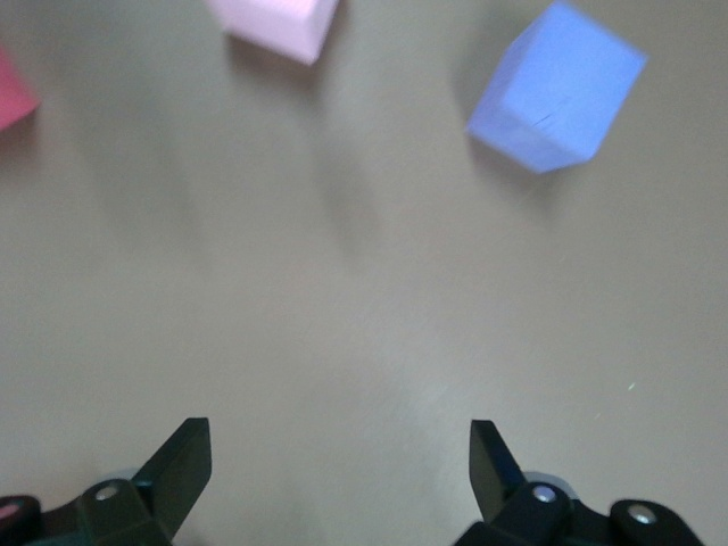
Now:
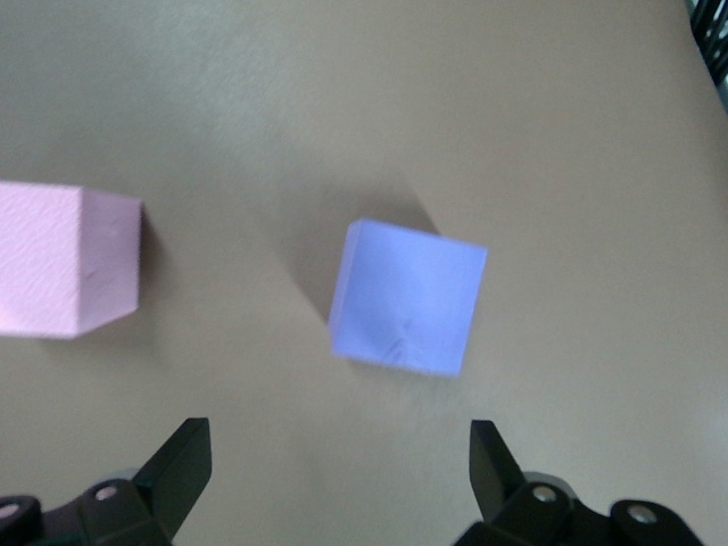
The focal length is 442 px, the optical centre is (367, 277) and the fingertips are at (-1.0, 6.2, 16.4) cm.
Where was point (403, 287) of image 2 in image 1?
[569, 68]
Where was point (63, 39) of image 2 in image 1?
out of view
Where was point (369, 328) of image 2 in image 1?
[533, 93]
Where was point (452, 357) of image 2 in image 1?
[591, 139]
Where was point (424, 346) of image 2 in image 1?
[572, 124]
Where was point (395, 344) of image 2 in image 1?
[550, 114]
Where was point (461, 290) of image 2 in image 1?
[614, 86]
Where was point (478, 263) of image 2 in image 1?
[635, 67]
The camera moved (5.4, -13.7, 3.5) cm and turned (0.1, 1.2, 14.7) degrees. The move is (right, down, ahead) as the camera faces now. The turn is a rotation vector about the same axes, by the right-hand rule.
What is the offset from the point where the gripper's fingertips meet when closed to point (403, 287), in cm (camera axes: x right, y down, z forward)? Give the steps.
Same point in image 1: (569, 68)
Lens distortion: small
Corrected for the turn = (569, 68) rotated by (-0.1, -1.2, -14.7) degrees = (499, 28)
Disparity in y = 28 - 287 = -259 px
Pixels from centre = 28 - 277 = -249 px
Depth = (focal length * move down - pixels from centre * move ahead) / disparity = (442 * (-13.7) - (-249) * 3.5) / (-259) = (-6055.4 - (-871.5)) / (-259) = -5183.9 / (-259) = 20.0 cm
Right of the camera = (x - centre x) * depth / focal length = (403 - 367) * 20.0 / 442 = 1.6 cm
Down from the camera = (y - centre y) * depth / focal length = (287 - 277) * 20.0 / 442 = 0.5 cm
Offset = (right, down, depth) - fingertips = (1.6, 0.5, 20.0) - (-1.0, 6.2, 16.4) = (2.6, -5.7, 3.6) cm
Between the fingers? no
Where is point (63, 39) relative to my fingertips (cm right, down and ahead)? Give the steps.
Same point in image 1: out of view, so can't triangulate
Depth by eye ≈ 22.6 cm
Right of the camera ≈ -15.7 cm
Down from the camera ≈ -12.3 cm
Offset = (right, down, depth) - fingertips = (-15.7, -12.3, 22.6) - (-1.0, 6.2, 16.4) = (-14.7, -18.5, 6.2) cm
Between the fingers? no
